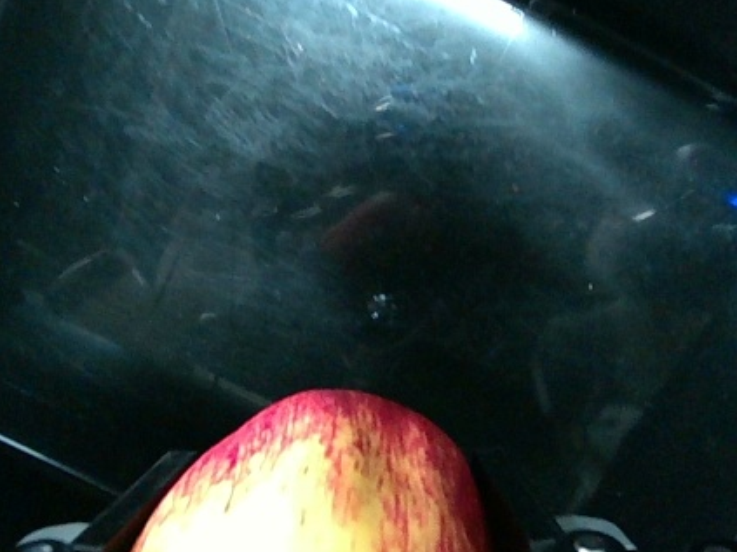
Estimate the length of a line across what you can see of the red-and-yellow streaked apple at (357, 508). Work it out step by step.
Real span: about 5.5 cm
Edges: (155, 508), (481, 508)
Span in pixels = 481 - 155 = 326 px
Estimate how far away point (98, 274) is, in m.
0.230
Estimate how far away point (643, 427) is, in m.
0.230
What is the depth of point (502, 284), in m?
0.222
